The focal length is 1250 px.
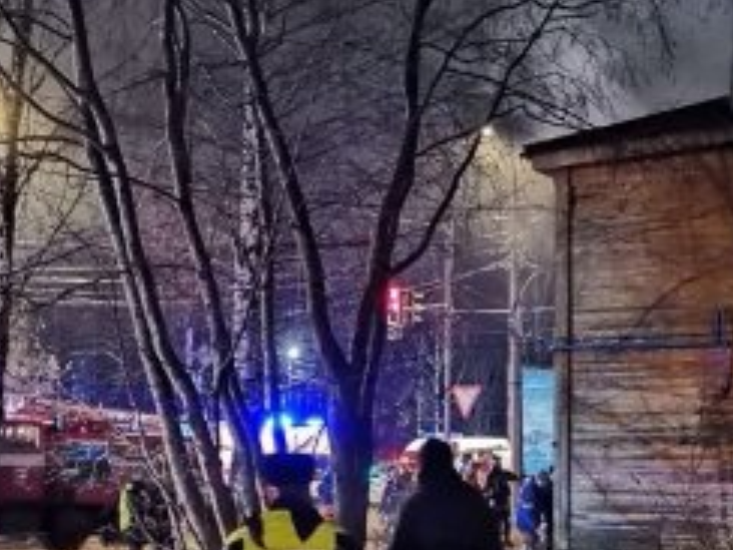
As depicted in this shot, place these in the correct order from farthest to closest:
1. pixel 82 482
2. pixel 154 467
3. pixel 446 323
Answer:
pixel 446 323, pixel 82 482, pixel 154 467

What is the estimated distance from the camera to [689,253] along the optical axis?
1709 centimetres

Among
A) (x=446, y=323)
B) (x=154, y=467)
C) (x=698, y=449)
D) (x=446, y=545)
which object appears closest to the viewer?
(x=446, y=545)

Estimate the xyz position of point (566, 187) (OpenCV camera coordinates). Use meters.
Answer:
(2.98, -1.30, 18.64)

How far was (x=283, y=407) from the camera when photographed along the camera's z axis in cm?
1268

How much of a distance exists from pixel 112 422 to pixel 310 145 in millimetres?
9393

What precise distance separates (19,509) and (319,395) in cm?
1030

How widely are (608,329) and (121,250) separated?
861cm

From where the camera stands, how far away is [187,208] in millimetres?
11037

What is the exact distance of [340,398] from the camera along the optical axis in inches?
434

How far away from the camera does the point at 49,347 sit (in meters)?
34.8

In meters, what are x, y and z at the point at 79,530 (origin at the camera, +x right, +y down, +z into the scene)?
(-4.92, 4.43, 22.03)

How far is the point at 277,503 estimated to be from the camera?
5665 millimetres

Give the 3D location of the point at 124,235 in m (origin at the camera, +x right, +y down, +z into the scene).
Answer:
(-2.06, -0.32, 11.25)

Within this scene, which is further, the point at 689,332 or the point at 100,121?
the point at 689,332

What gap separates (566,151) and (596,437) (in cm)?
419

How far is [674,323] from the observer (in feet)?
56.1

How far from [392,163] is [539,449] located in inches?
1093

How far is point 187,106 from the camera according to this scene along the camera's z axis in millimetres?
12387

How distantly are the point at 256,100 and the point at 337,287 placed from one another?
5.22 m

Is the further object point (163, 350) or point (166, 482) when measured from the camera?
point (166, 482)

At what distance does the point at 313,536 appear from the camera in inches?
218

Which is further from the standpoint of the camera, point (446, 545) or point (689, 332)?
point (689, 332)
